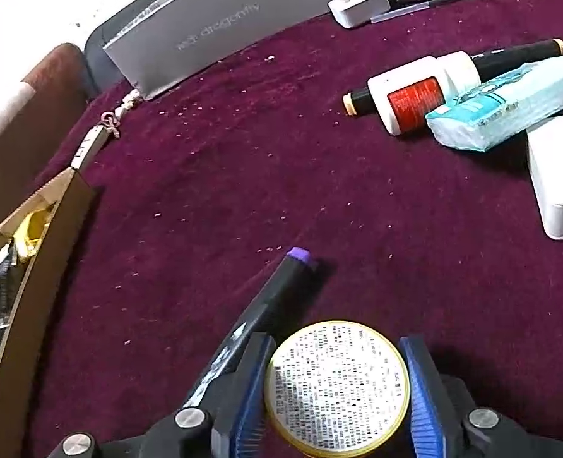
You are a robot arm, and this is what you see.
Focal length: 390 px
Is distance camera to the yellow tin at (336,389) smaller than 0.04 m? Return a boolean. False
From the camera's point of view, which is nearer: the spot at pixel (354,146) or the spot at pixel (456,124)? The spot at pixel (456,124).
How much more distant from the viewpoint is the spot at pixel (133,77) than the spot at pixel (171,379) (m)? ~0.257 m.
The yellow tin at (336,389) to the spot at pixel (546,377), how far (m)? ~0.072 m.
